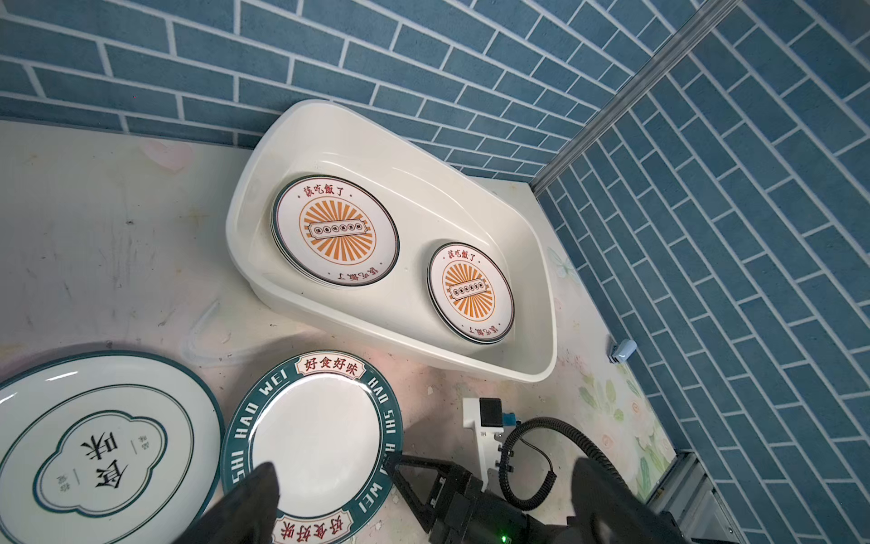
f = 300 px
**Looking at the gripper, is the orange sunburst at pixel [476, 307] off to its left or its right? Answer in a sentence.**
For the orange sunburst at pixel [476, 307], it's right.

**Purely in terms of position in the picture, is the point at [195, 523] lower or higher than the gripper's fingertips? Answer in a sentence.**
The point at [195, 523] is lower in the picture.

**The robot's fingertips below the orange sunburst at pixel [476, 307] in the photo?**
Yes.

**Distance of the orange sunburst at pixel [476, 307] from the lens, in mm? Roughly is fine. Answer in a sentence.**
It's about 528 millimetres away.

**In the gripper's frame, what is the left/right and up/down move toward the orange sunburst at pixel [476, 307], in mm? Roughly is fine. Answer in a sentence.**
It's 97 millimetres right and 164 millimetres down.

